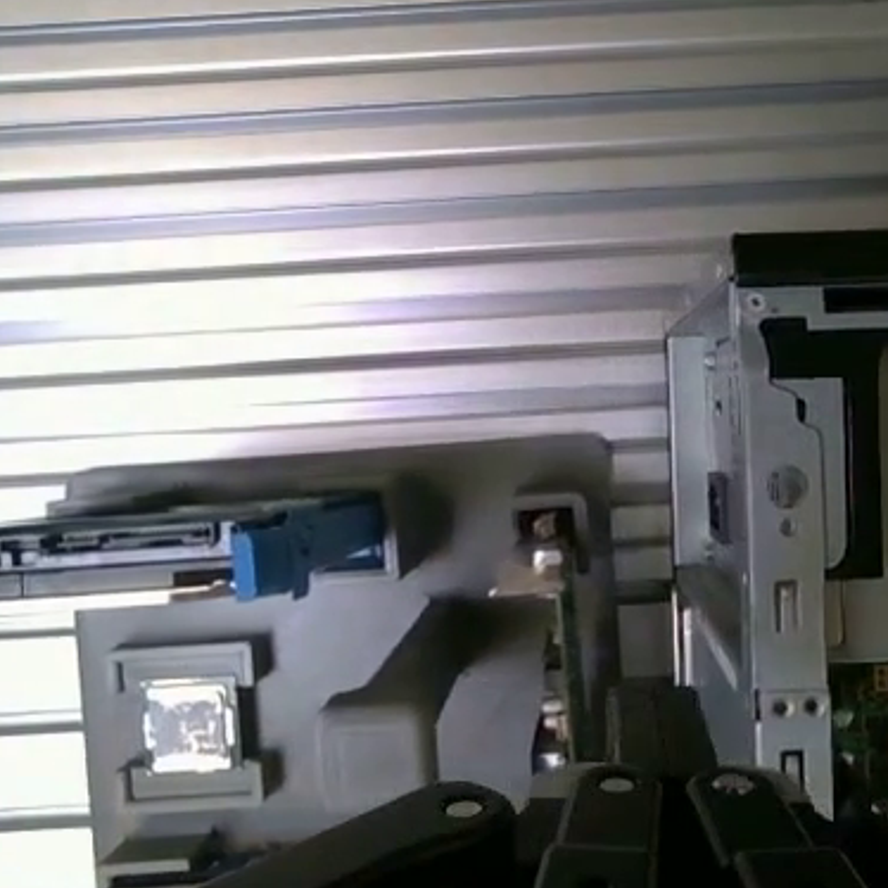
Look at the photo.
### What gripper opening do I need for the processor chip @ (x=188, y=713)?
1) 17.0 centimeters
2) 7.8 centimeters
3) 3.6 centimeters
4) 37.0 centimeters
3) 3.6 centimeters

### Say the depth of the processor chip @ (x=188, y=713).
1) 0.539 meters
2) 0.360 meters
2) 0.360 meters

